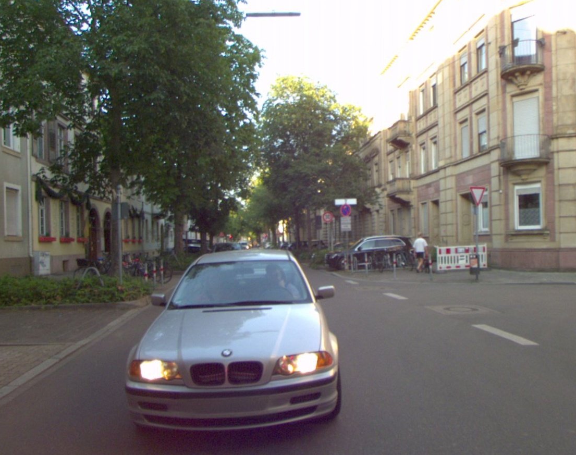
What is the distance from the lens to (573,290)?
46.0 ft

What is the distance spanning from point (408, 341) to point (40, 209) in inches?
786

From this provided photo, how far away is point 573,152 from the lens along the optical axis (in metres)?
17.5

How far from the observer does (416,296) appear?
13.0 m

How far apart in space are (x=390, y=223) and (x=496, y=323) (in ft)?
87.2

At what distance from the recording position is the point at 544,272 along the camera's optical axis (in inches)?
698

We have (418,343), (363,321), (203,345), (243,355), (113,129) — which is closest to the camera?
(243,355)

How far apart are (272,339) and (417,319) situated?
6078mm

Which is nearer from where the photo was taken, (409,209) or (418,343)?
(418,343)

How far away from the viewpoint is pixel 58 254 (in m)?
23.5

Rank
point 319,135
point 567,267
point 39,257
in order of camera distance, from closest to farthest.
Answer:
point 567,267 < point 39,257 < point 319,135

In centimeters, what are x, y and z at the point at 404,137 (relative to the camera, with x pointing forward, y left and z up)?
(2937, -728, 552)

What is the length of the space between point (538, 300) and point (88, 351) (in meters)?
10.2

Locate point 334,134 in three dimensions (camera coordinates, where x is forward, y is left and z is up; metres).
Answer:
(37.84, -3.81, 7.30)

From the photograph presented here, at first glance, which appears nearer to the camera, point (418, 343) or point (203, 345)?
point (203, 345)

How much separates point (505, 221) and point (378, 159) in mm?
18840

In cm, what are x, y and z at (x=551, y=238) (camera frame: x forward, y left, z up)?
(1782, -1004, -44)

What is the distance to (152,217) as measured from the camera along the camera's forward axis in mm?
47180

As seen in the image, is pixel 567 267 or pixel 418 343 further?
pixel 567 267

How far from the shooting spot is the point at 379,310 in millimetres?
10694

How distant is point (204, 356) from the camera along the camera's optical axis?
3651 mm

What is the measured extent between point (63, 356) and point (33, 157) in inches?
651

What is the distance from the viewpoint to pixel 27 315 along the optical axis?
10953mm
